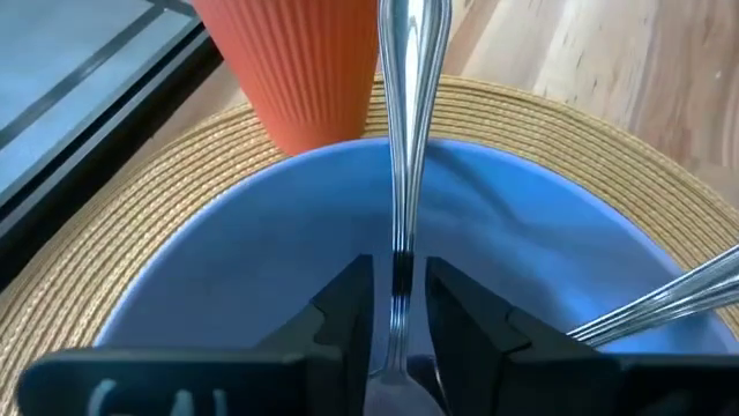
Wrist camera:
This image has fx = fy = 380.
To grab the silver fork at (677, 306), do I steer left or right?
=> right
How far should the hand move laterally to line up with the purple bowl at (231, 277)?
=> left 5.5cm
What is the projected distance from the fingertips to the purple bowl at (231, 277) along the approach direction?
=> 0.7cm
